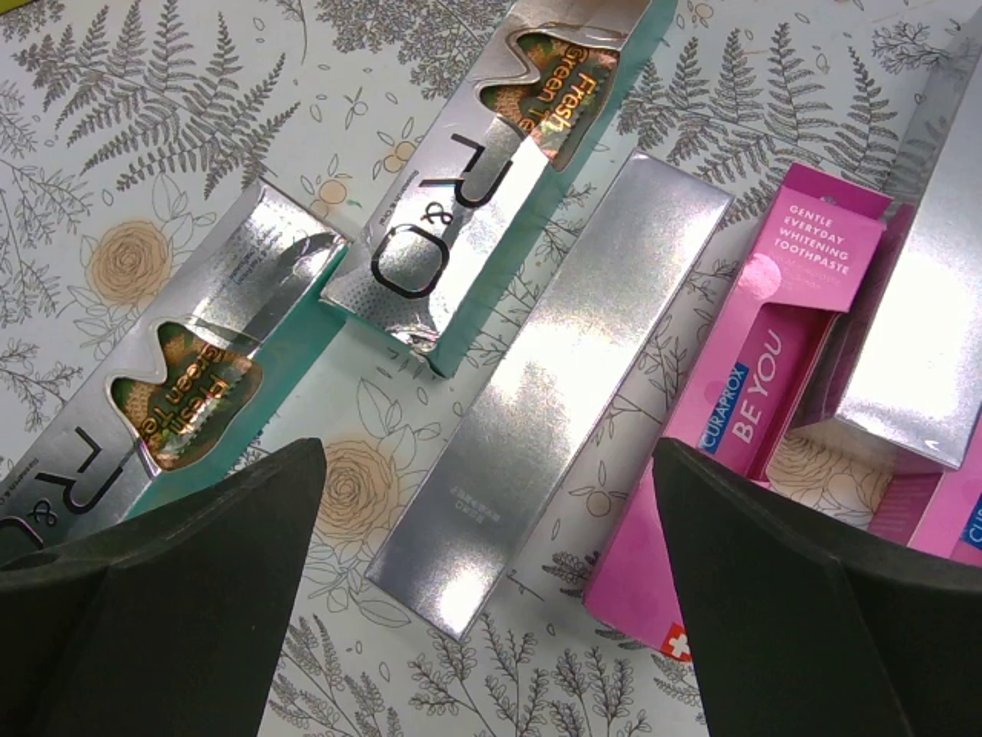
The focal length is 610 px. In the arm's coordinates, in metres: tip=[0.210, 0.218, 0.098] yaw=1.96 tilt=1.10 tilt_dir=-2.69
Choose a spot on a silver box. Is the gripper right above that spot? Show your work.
Silver box: at (553, 384)
Going straight down, the gripper lands at: (504, 465)
Error right in the picture ≈ 0.016 m
Error up in the picture ≈ 0.025 m
Picture right, in the arm's axes = (cos(yaw), sin(yaw)) = (cos(1.96), sin(1.96)) = (-0.379, 0.925)
Picture up, in the arm's axes = (-sin(yaw), cos(yaw)) = (-0.925, -0.379)
Move = error right × picture right + error up × picture up = 0.016 × (-0.379, 0.925) + 0.025 × (-0.925, -0.379) = (-0.029, 0.005) m
New position = tip + move = (0.210, 0.218) + (-0.029, 0.005) = (0.181, 0.223) m
Length of the move = √((-0.029)² + 0.005²) = 0.029 m
Lined up (within 0.02 m)? 0.029 ≥ 0.02, so no
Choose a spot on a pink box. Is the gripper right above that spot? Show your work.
Pink box: at (752, 415)
Going straight down, the gripper lands at: (504, 465)
Error right in the picture ≈ 0.081 m
Error up in the picture ≈ 0.018 m
Picture right, in the arm's axes = (cos(yaw), sin(yaw)) = (cos(1.96), sin(1.96)) = (-0.379, 0.925)
Picture up, in the arm's axes = (-sin(yaw), cos(yaw)) = (-0.925, -0.379)
Move = error right × picture right + error up × picture up = 0.081 × (-0.379, 0.925) + 0.018 × (-0.925, -0.379) = (-0.047, 0.068) m
New position = tip + move = (0.210, 0.218) + (-0.047, 0.068) = (0.163, 0.286) m
Length of the move = √((-0.047)² + 0.068²) = 0.083 m
Lined up (within 0.02 m)? 0.083 ≥ 0.02, so no
